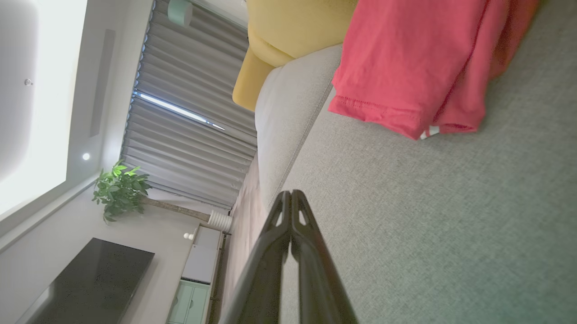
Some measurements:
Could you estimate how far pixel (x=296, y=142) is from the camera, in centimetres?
About 61.8 cm.
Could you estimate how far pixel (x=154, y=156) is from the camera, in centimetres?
About 373.0 cm.
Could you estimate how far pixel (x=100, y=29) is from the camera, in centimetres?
About 250.3 cm.
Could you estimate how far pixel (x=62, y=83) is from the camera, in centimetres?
About 238.6 cm.
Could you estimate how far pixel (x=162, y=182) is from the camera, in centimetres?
About 394.0 cm.
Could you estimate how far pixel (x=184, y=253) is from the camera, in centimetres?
About 303.3 cm.
